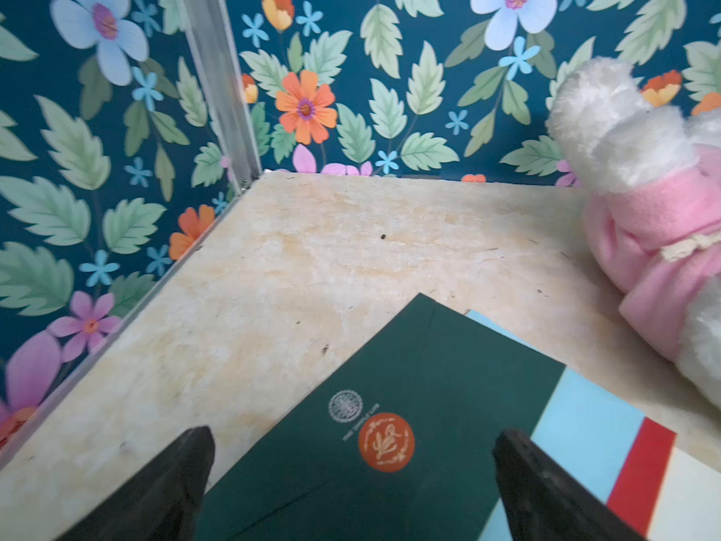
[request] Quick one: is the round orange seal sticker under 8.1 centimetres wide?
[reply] yes
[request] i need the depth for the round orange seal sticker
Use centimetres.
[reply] 17.6 centimetres
